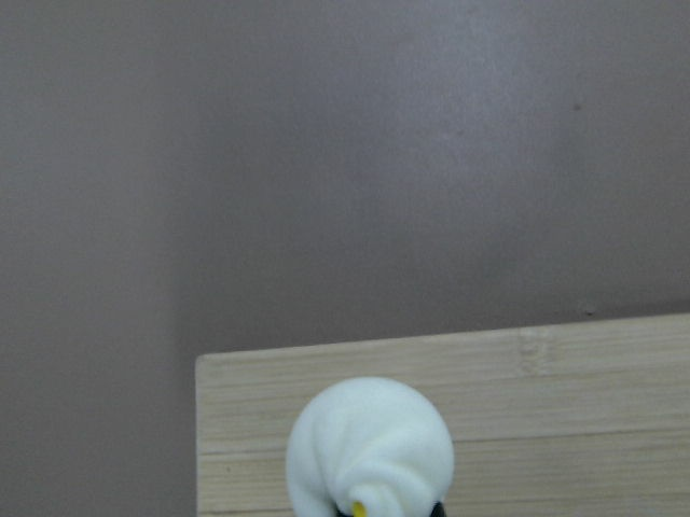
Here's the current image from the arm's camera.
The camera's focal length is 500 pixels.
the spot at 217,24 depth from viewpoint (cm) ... 27.4
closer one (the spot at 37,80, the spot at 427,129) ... spot at 427,129
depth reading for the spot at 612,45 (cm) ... 24.1
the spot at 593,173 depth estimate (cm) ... 23.1
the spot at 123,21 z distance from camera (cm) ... 28.3
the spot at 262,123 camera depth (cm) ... 25.9
